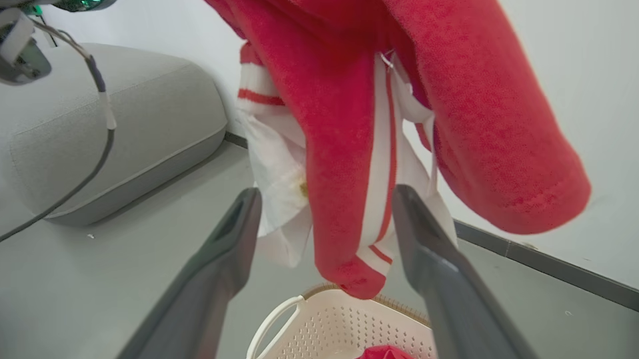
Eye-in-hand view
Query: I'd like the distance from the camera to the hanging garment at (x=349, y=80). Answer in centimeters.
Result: about 10.0 centimeters
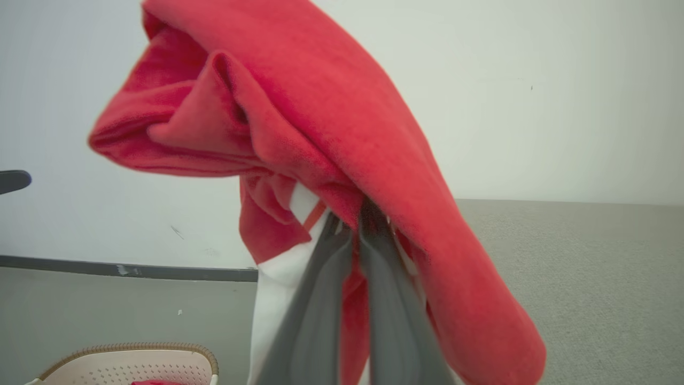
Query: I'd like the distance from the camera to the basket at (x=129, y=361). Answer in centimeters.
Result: about 44.7 centimeters
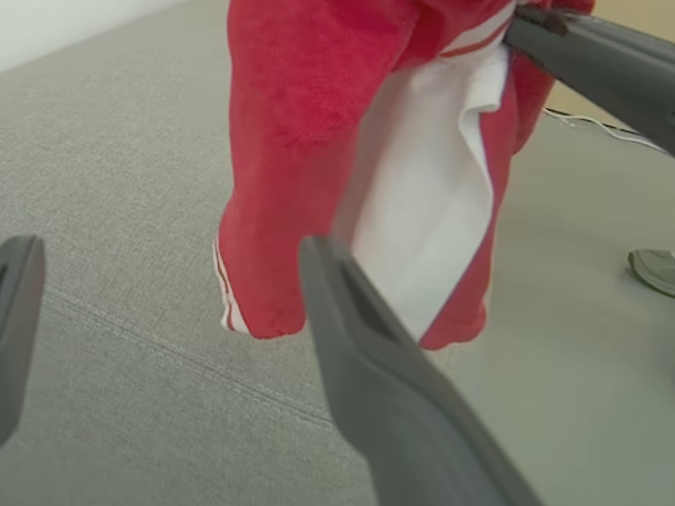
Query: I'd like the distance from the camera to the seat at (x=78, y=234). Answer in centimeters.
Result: about 42.8 centimeters
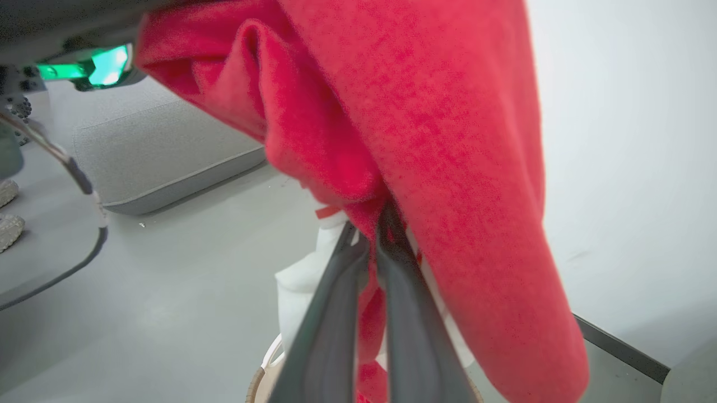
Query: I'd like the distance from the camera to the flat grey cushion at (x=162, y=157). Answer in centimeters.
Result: about 58.5 centimeters
